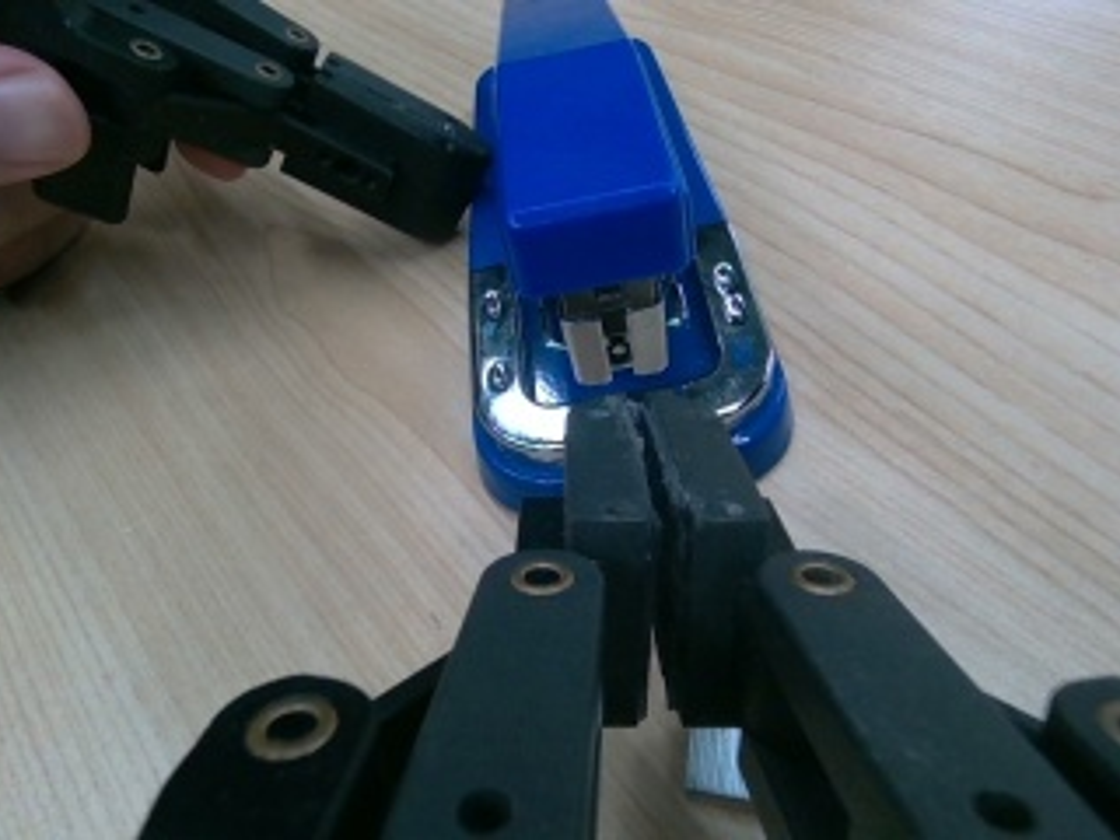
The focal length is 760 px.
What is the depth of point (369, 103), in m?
0.158
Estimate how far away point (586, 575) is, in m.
0.069
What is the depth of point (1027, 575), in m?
0.120
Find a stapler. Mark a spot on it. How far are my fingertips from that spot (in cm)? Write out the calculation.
Where the fingertips would meet: at (636, 463), depth ≈ 11.2 cm
Stapler: at (617, 309), depth ≈ 9.7 cm
Forward = object depth - fingertip depth = 9.7 - 11.2 = -1.5 cm
Right of the fingertips ≈ -0.4 cm
Down from the fingertips ≈ -2.0 cm
Total distance = sqrt(forward^2 + right^2 + down^2) = sqrt((-1.5)^2 + (-0.4)^2 + (-2.0)^2) = 2.5 cm
